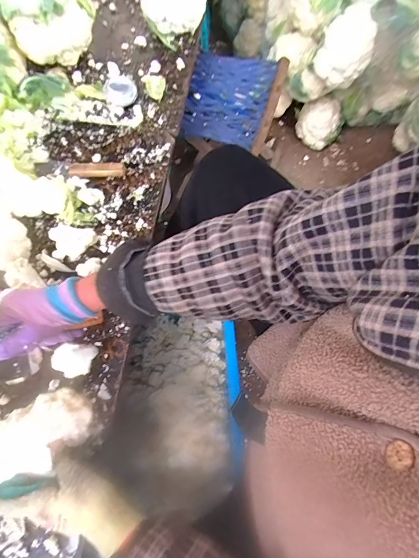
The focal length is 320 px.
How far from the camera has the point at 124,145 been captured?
2.320ft

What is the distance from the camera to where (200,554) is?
0.32 meters

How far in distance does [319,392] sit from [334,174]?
1.04 meters

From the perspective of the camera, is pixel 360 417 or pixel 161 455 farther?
pixel 161 455

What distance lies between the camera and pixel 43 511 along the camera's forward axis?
14.23 inches

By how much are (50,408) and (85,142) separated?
1.733 feet

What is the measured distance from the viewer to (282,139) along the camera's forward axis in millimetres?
1201

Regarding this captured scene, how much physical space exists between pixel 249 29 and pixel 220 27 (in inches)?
8.42

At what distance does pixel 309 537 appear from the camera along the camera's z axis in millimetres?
186

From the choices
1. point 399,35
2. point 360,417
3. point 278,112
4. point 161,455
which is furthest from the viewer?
point 278,112

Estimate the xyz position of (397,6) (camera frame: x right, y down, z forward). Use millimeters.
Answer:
(477, -669, 849)

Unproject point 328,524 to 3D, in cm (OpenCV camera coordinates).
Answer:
(7.6, 15.8, 17.7)

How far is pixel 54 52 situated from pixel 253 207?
0.69 meters

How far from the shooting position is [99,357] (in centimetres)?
51.1

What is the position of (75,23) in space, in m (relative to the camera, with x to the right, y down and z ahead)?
(-0.264, -0.509, 0.764)

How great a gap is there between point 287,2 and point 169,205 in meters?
0.67

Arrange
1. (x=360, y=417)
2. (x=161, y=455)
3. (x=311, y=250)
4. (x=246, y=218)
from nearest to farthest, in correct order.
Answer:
1. (x=360, y=417)
2. (x=311, y=250)
3. (x=246, y=218)
4. (x=161, y=455)

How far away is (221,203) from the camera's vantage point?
0.49 meters

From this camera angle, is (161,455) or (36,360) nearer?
(36,360)

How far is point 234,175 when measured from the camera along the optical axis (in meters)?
0.47

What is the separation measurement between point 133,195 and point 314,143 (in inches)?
30.76

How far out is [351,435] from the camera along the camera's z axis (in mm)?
205

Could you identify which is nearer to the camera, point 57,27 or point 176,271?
point 176,271
